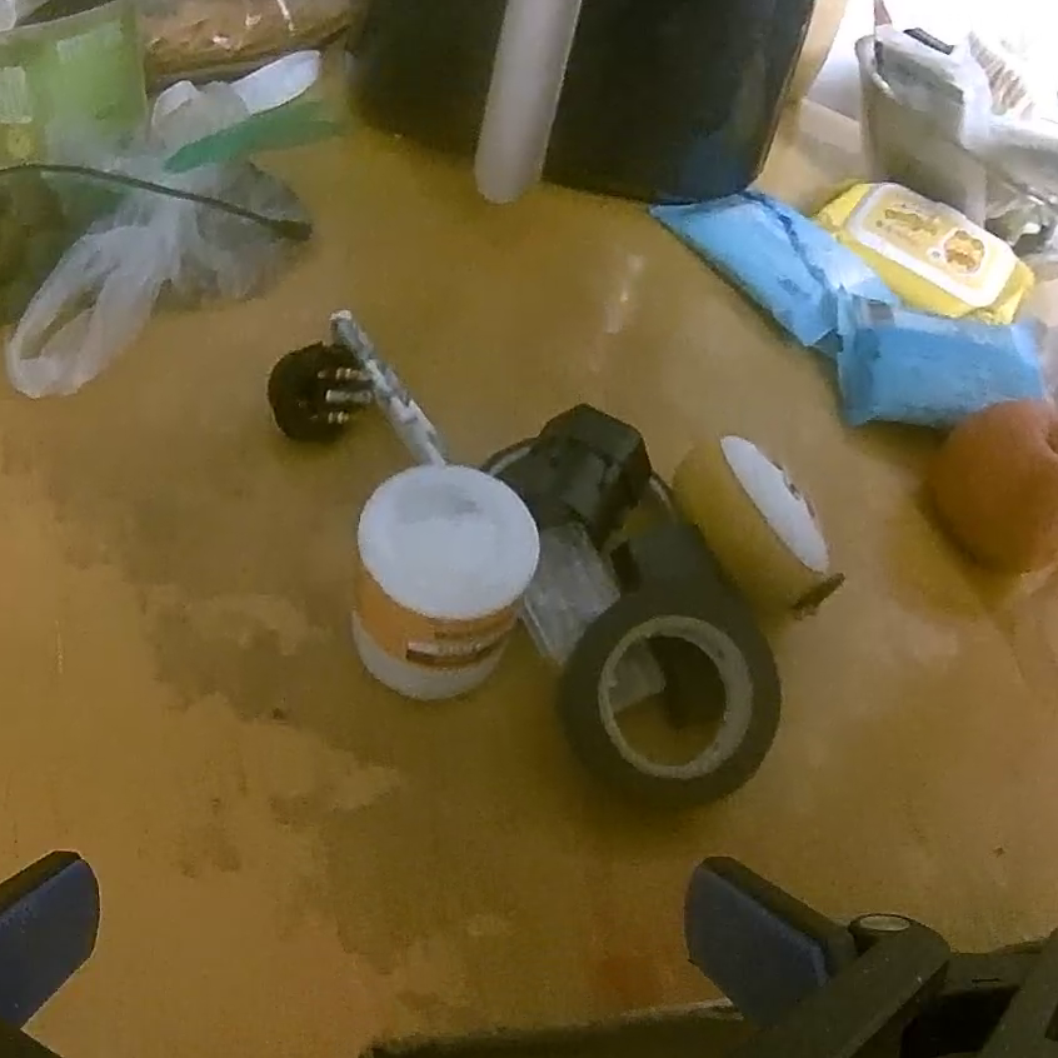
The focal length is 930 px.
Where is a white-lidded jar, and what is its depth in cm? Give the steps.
Position in the image: (445, 543)
Edge pixels: (439, 698), (453, 465)
Apparent span = √((453 − 439)² + (698 − 465)²) = 233 px
Real span ≈ 7.5 cm
Distance = focal length × real span / apparent span = 930 × 7.5 / 233 = 29.9 cm
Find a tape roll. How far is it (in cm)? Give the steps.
Position in the image: (723, 689)
Edge pixels: (632, 591), (707, 802)
Apparent span = √((707 − 632)² + (802 − 591)²) = 224 px
Real span ≈ 7.2 cm
Distance = focal length × real span / apparent span = 930 × 7.2 / 224 = 29.9 cm
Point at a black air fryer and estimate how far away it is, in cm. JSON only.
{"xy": [577, 0], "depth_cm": 32.6}
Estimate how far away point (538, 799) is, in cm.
30.0
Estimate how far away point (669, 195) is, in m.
0.46
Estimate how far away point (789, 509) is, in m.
0.31
